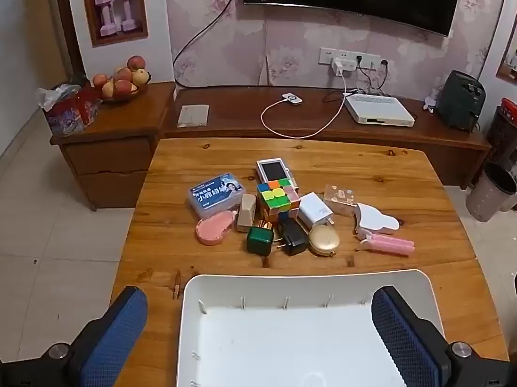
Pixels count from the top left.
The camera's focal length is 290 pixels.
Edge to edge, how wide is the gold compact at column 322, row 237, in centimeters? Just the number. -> 5.1
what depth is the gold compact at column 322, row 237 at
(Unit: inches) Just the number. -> 17.7
